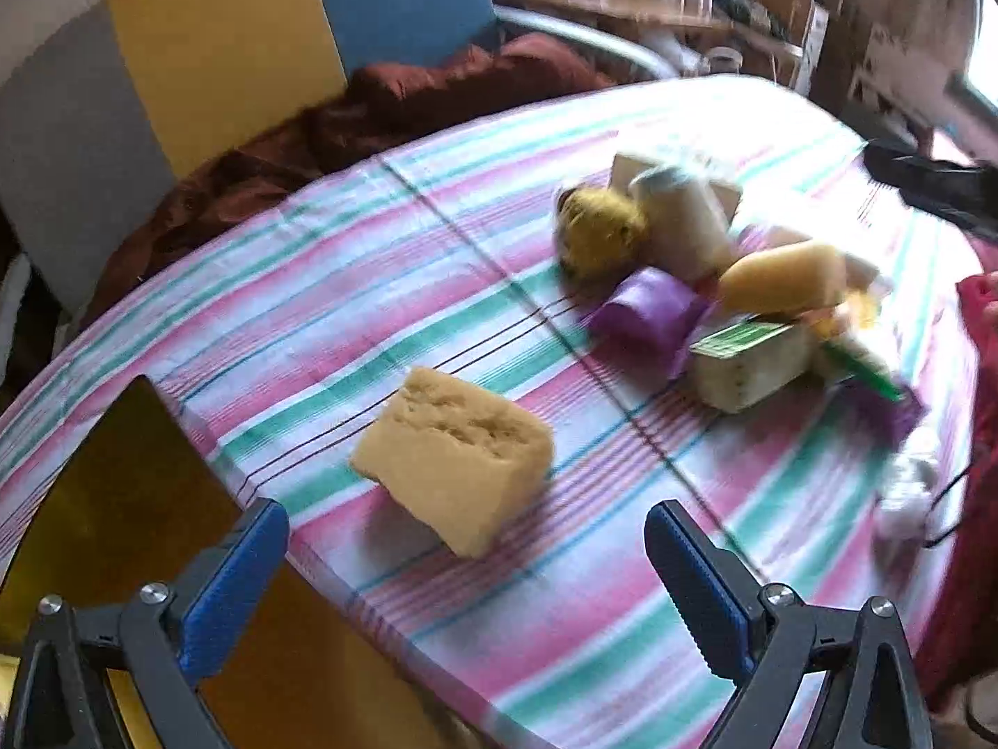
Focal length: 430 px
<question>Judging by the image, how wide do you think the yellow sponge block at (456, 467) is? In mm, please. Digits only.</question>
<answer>73</answer>
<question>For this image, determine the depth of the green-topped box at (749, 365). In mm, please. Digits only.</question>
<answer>169</answer>
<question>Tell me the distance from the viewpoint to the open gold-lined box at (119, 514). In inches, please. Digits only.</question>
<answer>7.4</answer>
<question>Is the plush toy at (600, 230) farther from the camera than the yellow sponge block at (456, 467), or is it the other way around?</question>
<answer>plush toy</answer>
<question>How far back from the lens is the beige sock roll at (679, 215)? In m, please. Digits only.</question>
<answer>0.213</answer>
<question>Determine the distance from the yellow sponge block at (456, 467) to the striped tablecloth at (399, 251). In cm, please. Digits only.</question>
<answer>16.6</answer>
